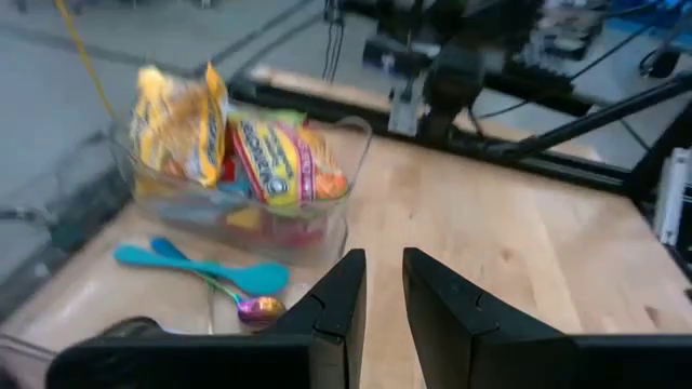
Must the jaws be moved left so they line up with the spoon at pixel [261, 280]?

yes

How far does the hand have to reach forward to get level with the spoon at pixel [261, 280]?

around 0.211 meters

